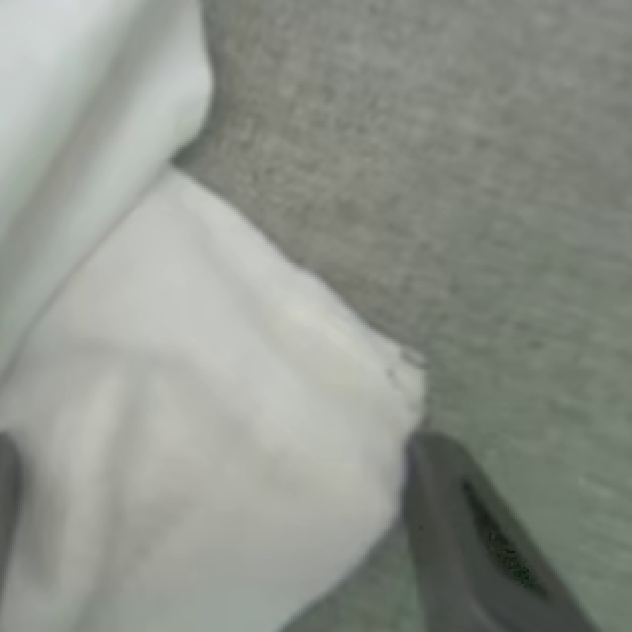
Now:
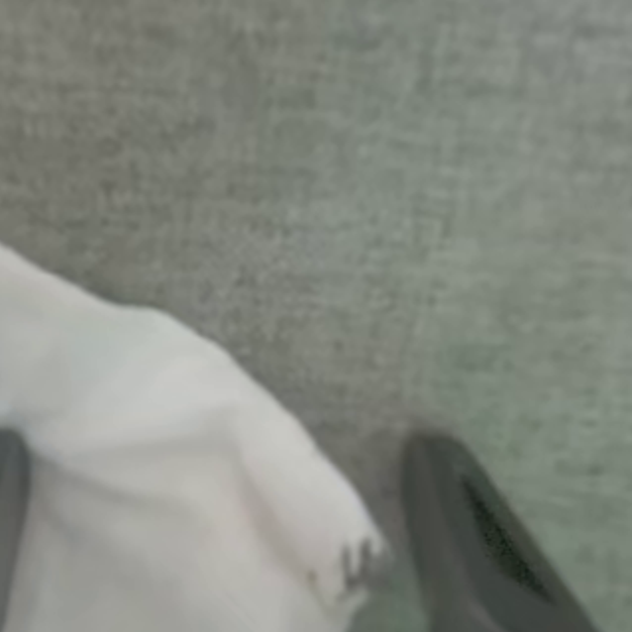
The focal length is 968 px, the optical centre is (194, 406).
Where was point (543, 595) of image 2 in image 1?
on the gripper
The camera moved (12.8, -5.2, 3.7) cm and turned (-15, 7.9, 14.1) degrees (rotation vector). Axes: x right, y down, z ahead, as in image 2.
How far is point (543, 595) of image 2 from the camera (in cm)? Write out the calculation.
Same point in image 1: it moves with the camera, so can't triangulate
Estimated depth ≈ 8.4 cm
